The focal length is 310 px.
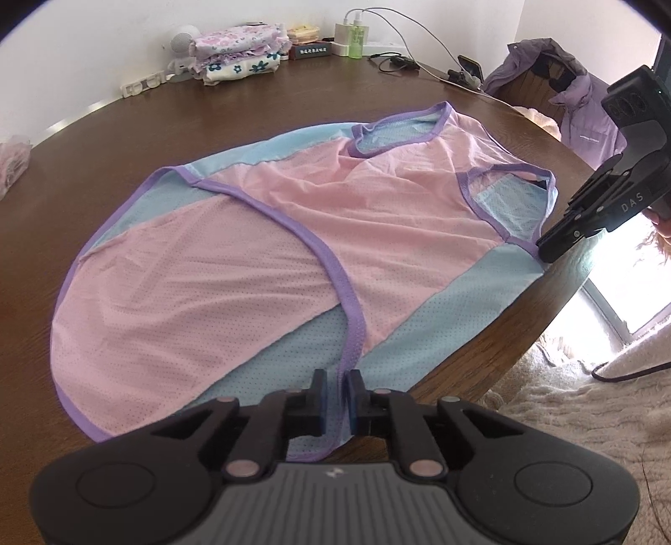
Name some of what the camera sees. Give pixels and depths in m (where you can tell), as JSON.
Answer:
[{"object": "purple jacket", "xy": [565, 92]}, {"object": "dark wooden table", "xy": [125, 138], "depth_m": 0.332}, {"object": "green bottle", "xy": [357, 37], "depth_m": 0.534}, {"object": "phone", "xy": [469, 67], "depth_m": 0.512}]

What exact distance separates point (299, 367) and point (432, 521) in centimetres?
14.1

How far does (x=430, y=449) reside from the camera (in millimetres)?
66

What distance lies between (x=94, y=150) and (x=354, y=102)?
40.2 centimetres

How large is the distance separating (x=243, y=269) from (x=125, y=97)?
0.624m

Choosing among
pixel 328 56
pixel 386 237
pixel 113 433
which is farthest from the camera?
pixel 328 56

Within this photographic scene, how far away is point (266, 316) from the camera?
7.67 inches

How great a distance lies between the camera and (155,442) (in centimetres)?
6.2

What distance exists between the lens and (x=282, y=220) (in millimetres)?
238

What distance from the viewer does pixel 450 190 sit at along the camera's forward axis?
11.10 inches

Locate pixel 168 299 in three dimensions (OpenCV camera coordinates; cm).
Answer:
(-11.6, -0.3, 19.5)

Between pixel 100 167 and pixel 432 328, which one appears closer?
pixel 432 328

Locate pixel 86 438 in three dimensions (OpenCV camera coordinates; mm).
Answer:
(-161, 87, 138)

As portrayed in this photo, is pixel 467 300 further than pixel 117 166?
No

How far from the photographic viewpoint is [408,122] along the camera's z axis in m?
0.364

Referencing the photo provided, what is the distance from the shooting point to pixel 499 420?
0.076m

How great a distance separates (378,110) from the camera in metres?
0.385

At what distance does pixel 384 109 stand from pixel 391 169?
0.578 ft
